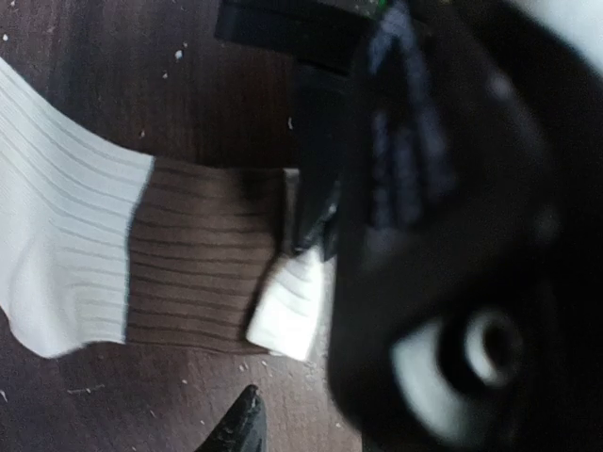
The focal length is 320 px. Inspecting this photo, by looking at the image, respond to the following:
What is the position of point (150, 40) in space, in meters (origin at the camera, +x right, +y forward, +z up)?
(-0.071, 0.111, 0.086)

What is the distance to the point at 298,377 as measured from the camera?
14.1 cm

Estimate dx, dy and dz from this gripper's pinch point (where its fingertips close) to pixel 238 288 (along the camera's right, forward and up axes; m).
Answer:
(-0.031, 0.036, 0.031)

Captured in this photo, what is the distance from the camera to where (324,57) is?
0.065 metres

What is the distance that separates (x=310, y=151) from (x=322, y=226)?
1.51 inches

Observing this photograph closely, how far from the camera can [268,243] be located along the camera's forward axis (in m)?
0.135

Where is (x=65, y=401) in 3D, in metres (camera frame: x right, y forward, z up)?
(-0.104, 0.095, -0.071)

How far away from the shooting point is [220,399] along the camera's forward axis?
12.5 centimetres

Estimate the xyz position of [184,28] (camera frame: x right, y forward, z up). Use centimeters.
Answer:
(-5.8, 11.7, 9.5)

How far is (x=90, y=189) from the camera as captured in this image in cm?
10.4

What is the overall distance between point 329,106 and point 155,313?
100 millimetres

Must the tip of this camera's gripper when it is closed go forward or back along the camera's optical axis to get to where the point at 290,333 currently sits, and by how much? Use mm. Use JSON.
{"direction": "forward", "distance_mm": 41}

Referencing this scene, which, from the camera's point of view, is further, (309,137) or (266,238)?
(266,238)

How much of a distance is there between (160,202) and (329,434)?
14.3 cm

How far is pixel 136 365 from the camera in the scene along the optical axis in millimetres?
110

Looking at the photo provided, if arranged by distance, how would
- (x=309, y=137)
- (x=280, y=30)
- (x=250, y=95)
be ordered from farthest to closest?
(x=250, y=95) > (x=309, y=137) > (x=280, y=30)

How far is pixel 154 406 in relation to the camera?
0.368 ft

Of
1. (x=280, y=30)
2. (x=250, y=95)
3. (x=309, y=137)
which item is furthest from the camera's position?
(x=250, y=95)

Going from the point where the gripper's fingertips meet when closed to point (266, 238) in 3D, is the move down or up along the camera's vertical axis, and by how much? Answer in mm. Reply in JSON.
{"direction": "up", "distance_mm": 52}

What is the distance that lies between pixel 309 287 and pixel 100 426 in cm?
11.5

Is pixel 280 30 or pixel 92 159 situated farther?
pixel 92 159

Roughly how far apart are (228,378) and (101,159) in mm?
106

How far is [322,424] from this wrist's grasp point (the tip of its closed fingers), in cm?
7.1

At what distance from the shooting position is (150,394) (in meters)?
0.112

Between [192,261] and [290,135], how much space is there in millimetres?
71

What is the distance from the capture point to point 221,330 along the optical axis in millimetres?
126

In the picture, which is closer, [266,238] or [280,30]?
[280,30]
